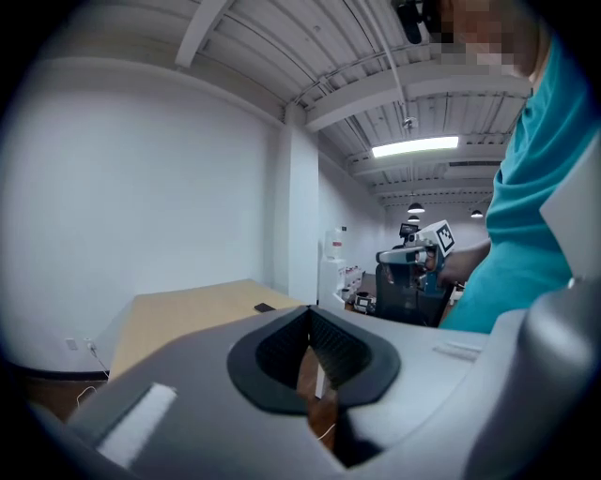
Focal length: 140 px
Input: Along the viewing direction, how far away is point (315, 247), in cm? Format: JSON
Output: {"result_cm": 172.7}
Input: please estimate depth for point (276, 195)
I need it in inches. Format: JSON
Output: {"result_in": 60.1}
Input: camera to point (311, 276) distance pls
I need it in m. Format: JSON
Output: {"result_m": 1.679}
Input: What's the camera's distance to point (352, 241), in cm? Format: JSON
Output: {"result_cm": 312.7}
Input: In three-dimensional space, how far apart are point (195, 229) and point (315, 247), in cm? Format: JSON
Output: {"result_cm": 127.6}
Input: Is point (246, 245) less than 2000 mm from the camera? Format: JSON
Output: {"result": true}
